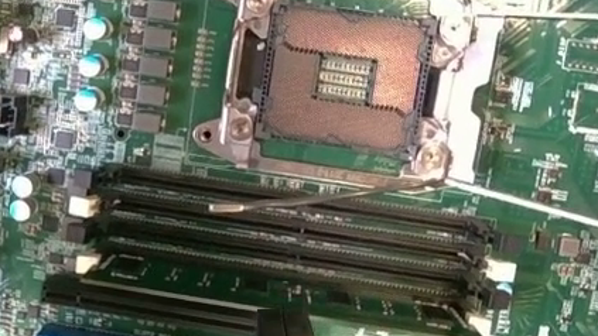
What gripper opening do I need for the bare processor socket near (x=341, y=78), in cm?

Something like 5.7 centimetres.

